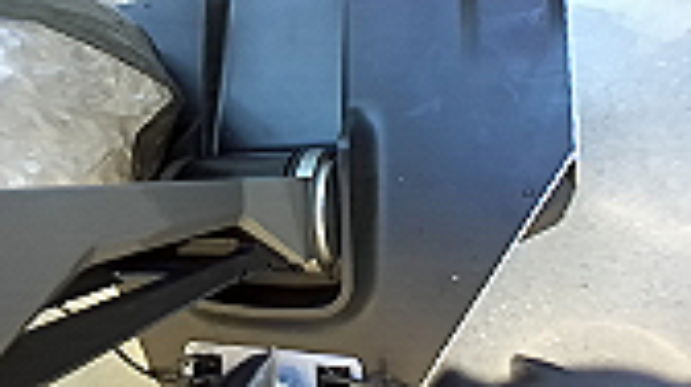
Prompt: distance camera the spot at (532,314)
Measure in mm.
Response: 618

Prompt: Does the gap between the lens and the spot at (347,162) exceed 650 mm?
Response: no

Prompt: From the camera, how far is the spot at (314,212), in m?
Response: 0.319

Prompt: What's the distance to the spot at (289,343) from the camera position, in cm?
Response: 41.0

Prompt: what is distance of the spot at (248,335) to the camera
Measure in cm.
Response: 42.7

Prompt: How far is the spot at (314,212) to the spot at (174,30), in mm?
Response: 331

